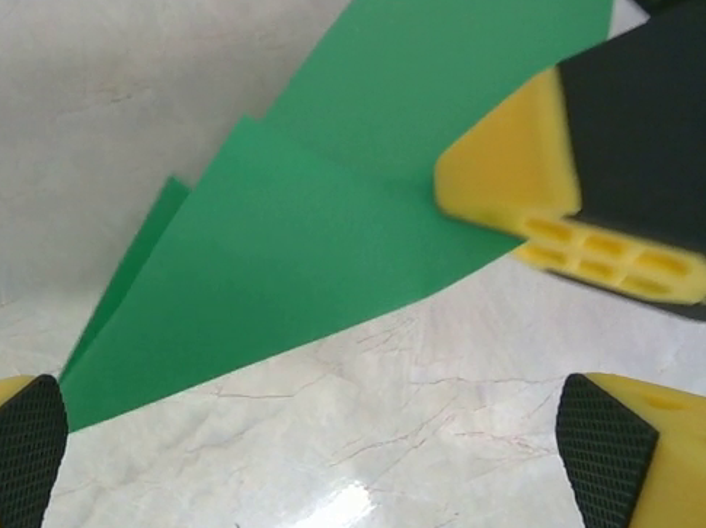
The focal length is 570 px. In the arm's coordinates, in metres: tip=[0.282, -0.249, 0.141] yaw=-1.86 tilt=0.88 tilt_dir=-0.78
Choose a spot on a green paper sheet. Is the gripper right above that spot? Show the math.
Green paper sheet: pixel (310, 232)
Where the gripper would land: (190, 390)
Offset right in the image: about 0.026 m
Offset up in the image: about 0.040 m
Image right, in the arm's axes = (cos(yaw), sin(yaw)) = (cos(-1.86), sin(-1.86)) = (-0.285, -0.958)
Image up, in the arm's axes = (-sin(yaw), cos(yaw)) = (0.958, -0.285)
Move = offset right * image right + offset up * image up = 0.026 * (-0.285, -0.958) + 0.040 * (0.958, -0.285) = (0.031, -0.036) m
New position = tip + move = (0.282, -0.249) + (0.031, -0.036) = (0.313, -0.285) m
Distance to move = sqrt(0.031^2 + (-0.036)^2) = 0.048 m
Lined up (within 0.02 m)? 0.048 >= 0.02, so no
